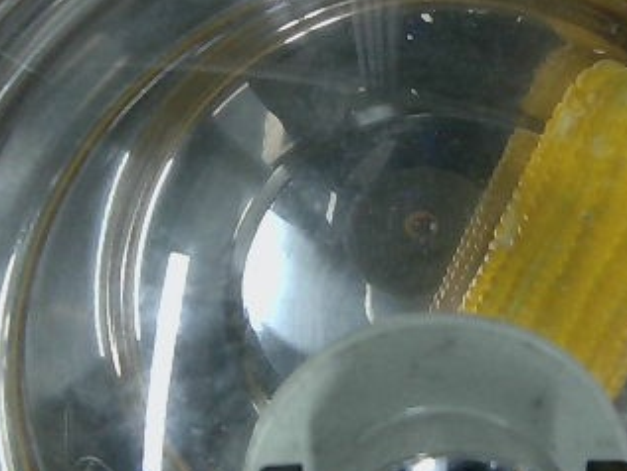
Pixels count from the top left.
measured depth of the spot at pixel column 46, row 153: 22.0 cm
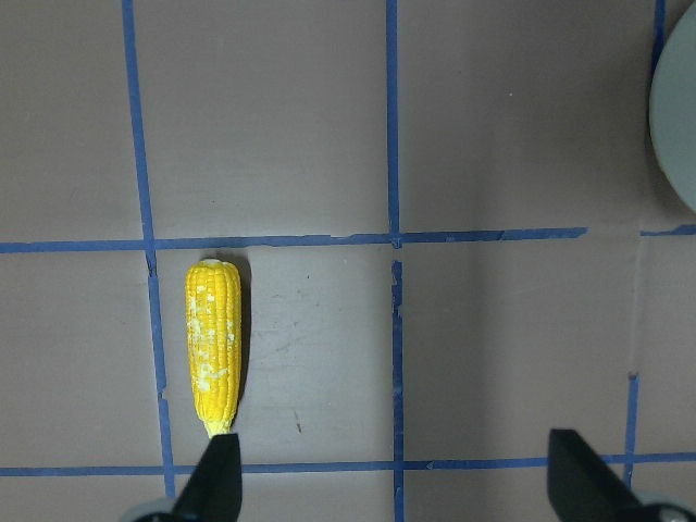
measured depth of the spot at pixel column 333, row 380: 46.7 cm
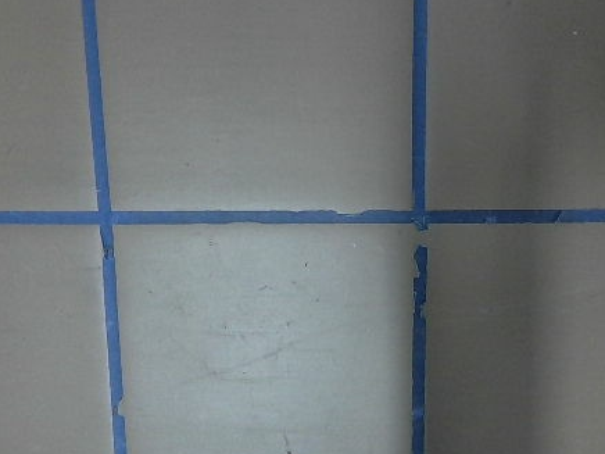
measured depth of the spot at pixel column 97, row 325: 47.1 cm
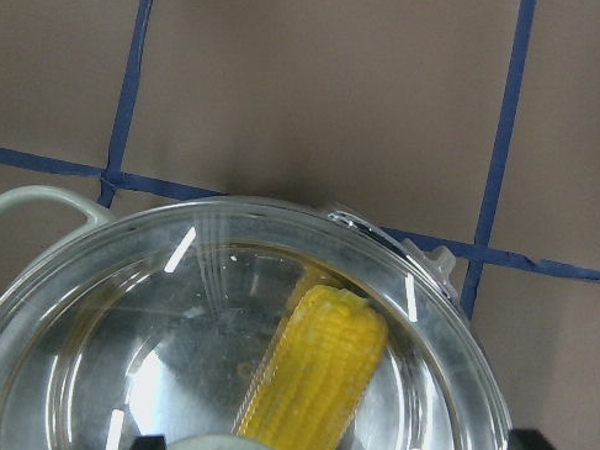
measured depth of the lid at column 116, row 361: 32.0 cm
